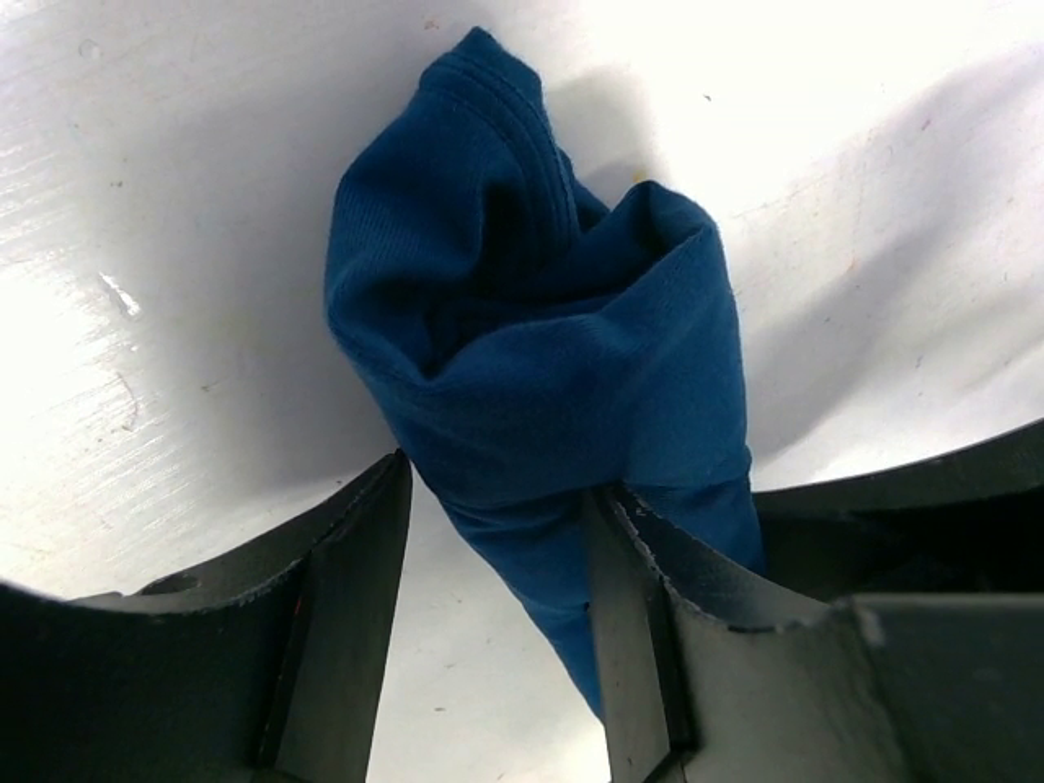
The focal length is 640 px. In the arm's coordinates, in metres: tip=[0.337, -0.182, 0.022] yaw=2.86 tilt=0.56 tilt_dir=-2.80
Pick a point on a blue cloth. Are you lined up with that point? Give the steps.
Blue cloth: pixel (542, 338)
Where the gripper would land: (494, 471)
Offset right in the image ≈ 0.002 m
Offset up in the image ≈ 0.042 m
Image right, in the arm's axes = (cos(yaw), sin(yaw)) = (cos(2.86), sin(2.86)) = (-0.961, 0.278)
Image up, in the arm's axes = (-sin(yaw), cos(yaw)) = (-0.278, -0.961)
Move = offset right × image right + offset up × image up = 0.002 × (-0.961, 0.278) + 0.042 × (-0.278, -0.961) = (-0.014, -0.040) m
Goal = tip + move = (0.337, -0.182) + (-0.014, -0.040) = (0.323, -0.222) m
Distance to move = √((-0.014)² + (-0.040)²) = 0.042 m
Lined up (within 0.02 m)? 0.042 ≥ 0.02, so no
